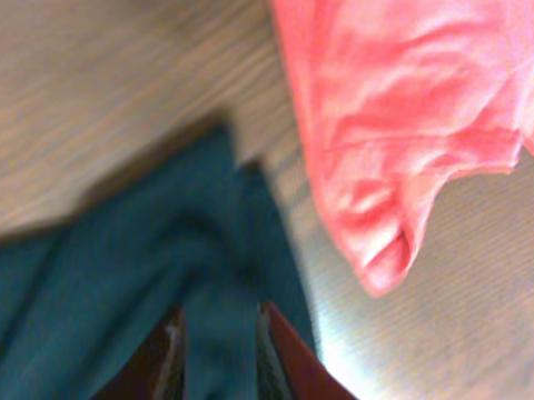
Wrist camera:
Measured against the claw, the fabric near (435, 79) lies right.
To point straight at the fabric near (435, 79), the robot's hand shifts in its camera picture up.
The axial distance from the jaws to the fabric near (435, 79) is 4.7 inches.
